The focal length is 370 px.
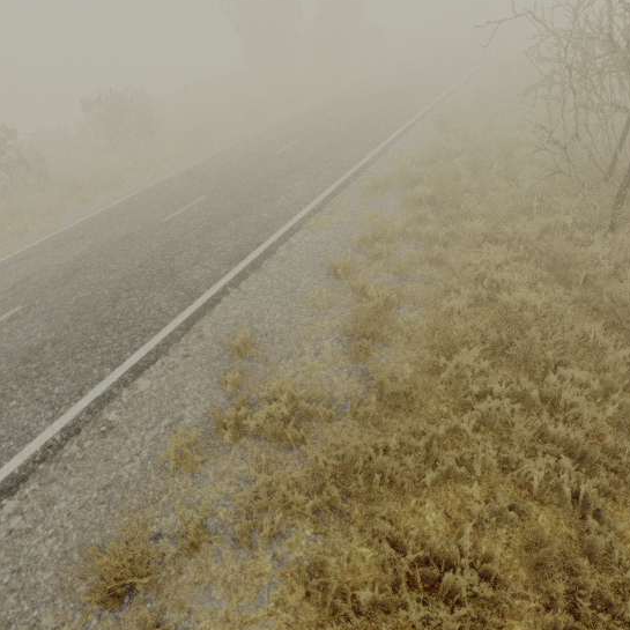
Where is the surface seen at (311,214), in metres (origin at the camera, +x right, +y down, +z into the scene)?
(-0.11, -2.53, 9.43)

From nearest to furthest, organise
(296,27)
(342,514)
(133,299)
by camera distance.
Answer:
(342,514) → (133,299) → (296,27)

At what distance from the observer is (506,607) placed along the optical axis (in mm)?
3072

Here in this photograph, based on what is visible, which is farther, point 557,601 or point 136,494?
point 136,494

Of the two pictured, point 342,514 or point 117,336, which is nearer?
point 342,514

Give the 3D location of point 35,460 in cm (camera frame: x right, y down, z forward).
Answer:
(-356, 186, 446)

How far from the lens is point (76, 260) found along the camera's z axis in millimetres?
8723

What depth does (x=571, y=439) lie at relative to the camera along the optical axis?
394 cm

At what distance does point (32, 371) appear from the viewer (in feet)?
18.5

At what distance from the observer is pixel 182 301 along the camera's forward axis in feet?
22.4

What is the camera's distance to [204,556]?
137 inches

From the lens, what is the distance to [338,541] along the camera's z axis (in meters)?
3.58

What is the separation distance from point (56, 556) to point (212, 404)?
7.39 ft

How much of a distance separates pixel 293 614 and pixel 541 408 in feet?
11.7

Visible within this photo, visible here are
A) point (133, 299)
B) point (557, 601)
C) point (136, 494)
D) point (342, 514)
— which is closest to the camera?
point (557, 601)

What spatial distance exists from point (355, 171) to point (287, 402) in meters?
8.84

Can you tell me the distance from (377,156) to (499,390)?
998 centimetres

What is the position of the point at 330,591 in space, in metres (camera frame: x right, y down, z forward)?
(0.12, 2.35, 3.09)

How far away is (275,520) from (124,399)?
10.2 ft

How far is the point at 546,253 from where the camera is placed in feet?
23.4

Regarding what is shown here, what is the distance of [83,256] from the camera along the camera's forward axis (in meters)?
8.89

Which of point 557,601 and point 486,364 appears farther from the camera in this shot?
point 486,364
